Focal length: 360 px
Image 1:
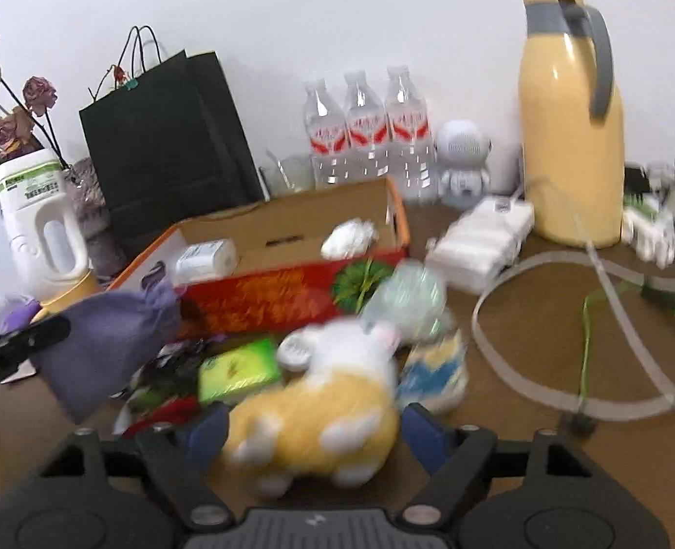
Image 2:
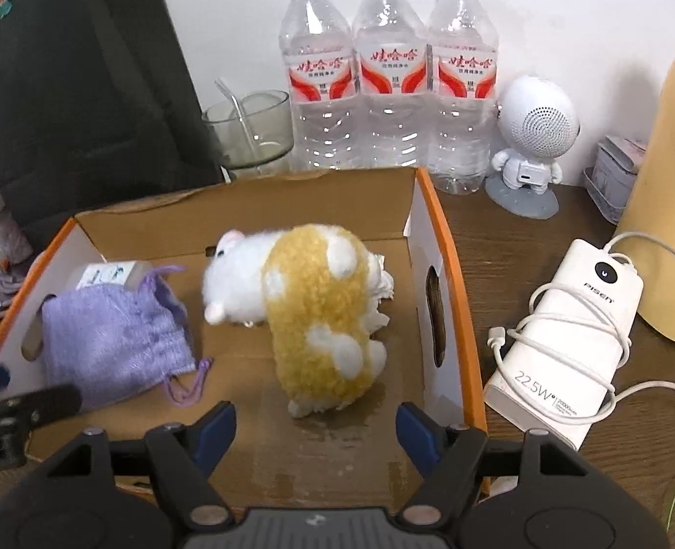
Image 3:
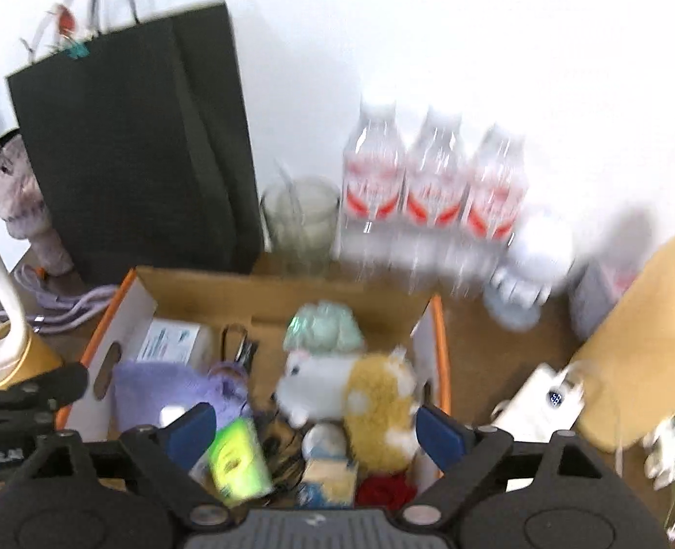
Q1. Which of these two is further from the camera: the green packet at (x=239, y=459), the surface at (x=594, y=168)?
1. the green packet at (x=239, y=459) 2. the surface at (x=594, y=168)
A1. 2

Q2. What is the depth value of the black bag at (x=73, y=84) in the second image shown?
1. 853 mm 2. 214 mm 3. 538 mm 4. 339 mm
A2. 2

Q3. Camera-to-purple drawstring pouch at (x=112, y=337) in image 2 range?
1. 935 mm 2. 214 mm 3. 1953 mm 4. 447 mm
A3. 2

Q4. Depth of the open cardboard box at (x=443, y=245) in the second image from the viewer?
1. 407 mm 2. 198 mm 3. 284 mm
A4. 2

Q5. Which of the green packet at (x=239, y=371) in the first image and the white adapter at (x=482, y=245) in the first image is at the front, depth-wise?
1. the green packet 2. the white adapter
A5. 1

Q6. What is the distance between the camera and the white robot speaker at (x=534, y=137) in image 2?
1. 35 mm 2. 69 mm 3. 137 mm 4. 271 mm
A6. 4

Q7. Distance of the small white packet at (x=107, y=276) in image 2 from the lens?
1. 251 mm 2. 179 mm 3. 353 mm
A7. 1

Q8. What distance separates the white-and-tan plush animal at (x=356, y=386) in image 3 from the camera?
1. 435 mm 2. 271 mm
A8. 2

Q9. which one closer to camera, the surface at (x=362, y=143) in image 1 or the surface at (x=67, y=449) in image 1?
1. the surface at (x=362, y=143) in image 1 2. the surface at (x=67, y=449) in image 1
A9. 2

